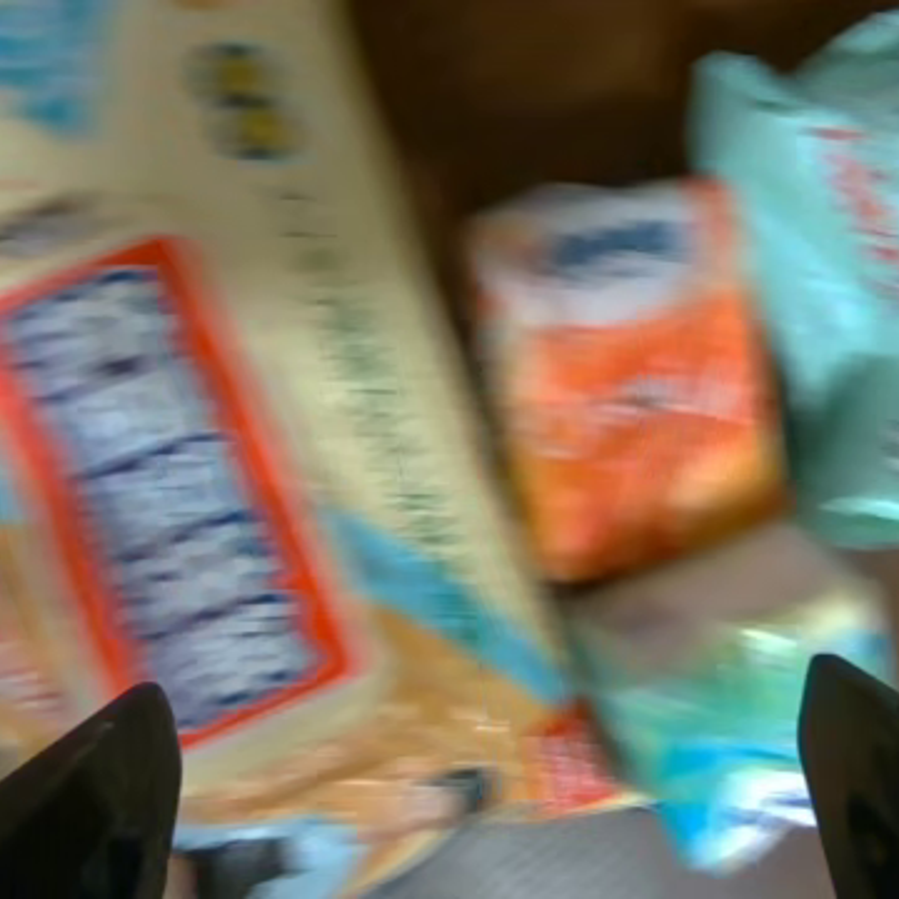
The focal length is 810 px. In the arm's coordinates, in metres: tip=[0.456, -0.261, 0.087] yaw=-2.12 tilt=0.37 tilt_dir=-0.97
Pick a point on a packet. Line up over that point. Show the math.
Packet: at (630, 385)
Where the gripper would land: (424, 612)
Gap right in the picture ≈ 0.040 m
Gap up in the picture ≈ 0.041 m
Picture right, in the arm's axes = (cos(yaw), sin(yaw)) = (cos(-2.12), sin(-2.12)) = (-0.522, -0.853)
Picture up, in the arm's axes = (-sin(yaw), cos(yaw)) = (0.853, -0.522)
Move = gap right × picture right + gap up × picture up = 0.040 × (-0.522, -0.853) + 0.041 × (0.853, -0.522) = (0.014, -0.056) m
New position = tip + move = (0.456, -0.261) + (0.014, -0.056) = (0.470, -0.317) m
Length of the move = √(0.014² + (-0.056)²) = 0.058 m
Already lined up (within 0.02 m)? 0.058 ≥ 0.02, so no
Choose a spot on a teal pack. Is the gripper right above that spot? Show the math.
Teal pack: at (880, 153)
Where the gripper would land: (424, 612)
Gap right in the picture ≈ 0.087 m
Gap up in the picture ≈ 0.085 m
Picture right, in the arm's axes = (cos(yaw), sin(yaw)) = (cos(-2.12), sin(-2.12)) = (-0.522, -0.853)
Picture up, in the arm's axes = (-sin(yaw), cos(yaw)) = (0.853, -0.522)
Move = gap right × picture right + gap up × picture up = 0.087 × (-0.522, -0.853) + 0.085 × (0.853, -0.522) = (0.027, -0.119) m
New position = tip + move = (0.456, -0.261) + (0.027, -0.119) = (0.483, -0.380) m
Length of the move = √(0.027² + (-0.119)²) = 0.122 m
Lined up (within 0.02 m)? 0.122 ≥ 0.02, so no
